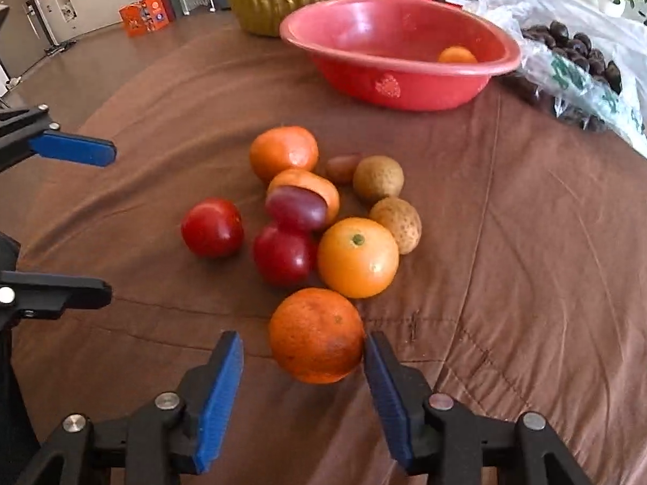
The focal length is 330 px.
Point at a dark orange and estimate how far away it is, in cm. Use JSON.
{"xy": [316, 335], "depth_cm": 11.0}
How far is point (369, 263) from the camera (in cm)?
12.6
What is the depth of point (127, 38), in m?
2.203
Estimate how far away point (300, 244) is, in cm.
13.8
